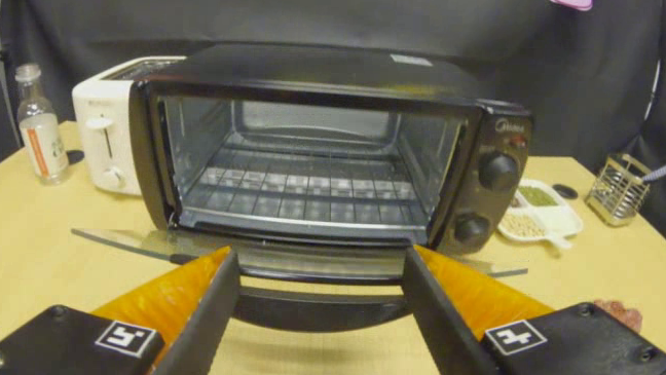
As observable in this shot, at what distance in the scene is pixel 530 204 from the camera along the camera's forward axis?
420 millimetres

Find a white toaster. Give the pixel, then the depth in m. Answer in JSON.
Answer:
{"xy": [107, 139], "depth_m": 0.323}

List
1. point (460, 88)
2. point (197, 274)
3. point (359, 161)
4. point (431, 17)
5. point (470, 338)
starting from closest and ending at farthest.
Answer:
point (470, 338) → point (197, 274) → point (460, 88) → point (359, 161) → point (431, 17)

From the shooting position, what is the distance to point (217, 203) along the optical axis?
1.086ft

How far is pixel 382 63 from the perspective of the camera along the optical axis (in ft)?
1.149

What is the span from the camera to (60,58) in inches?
19.23

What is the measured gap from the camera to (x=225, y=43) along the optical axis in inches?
21.41

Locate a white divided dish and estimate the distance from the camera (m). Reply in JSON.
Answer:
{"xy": [542, 217], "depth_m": 0.393}

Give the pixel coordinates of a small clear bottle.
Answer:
(39, 127)

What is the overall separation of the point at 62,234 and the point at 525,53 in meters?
0.902

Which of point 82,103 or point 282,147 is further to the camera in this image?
point 282,147

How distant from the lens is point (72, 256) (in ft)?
0.906

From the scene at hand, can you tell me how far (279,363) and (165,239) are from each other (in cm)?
19.8

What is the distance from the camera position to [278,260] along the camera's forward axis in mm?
318

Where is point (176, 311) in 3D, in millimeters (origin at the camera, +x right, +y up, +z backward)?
(-52, -52, -97)

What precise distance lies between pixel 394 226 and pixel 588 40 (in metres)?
0.746

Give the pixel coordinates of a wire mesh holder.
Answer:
(618, 190)

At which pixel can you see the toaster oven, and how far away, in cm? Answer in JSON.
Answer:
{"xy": [331, 148], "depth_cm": 45.9}

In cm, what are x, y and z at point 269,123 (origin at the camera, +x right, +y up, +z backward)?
(-9.3, 10.5, -47.1)

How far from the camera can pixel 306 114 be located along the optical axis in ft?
1.529

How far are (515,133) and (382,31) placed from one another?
0.429 meters

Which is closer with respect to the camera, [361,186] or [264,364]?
[264,364]
